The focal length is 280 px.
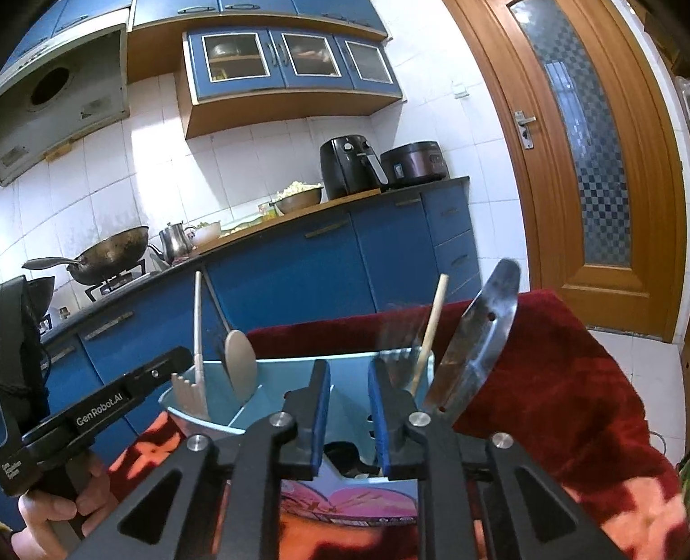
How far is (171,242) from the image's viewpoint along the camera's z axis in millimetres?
880

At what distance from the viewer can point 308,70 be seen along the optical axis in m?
0.93

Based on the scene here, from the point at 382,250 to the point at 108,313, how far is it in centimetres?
84.4

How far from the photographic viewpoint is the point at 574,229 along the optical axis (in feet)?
2.94

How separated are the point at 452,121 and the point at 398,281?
0.90 meters

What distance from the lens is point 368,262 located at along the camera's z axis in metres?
0.91

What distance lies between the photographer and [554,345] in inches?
8.68

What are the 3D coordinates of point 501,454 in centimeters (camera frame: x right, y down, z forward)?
(4.4, 4.9, 5.7)

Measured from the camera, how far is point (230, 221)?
110.3 centimetres

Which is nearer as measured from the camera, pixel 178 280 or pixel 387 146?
pixel 178 280

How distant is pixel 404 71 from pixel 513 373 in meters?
1.60

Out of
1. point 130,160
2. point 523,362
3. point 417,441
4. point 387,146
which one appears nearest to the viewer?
point 417,441

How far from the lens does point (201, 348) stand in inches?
8.28

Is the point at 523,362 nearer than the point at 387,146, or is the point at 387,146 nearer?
the point at 523,362

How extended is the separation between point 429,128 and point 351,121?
0.46 m

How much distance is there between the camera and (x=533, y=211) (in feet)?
3.38

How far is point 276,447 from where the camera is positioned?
0.07 meters

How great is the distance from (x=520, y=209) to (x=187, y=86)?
150.6 cm

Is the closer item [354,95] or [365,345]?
[365,345]

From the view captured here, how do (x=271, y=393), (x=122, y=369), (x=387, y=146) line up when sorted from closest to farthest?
(x=271, y=393)
(x=122, y=369)
(x=387, y=146)

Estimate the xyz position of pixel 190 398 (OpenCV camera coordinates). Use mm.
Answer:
(-88, 66, 128)

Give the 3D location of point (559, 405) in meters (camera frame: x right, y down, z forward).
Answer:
(0.174, 0.098, 0.156)

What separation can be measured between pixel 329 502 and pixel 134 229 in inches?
32.80
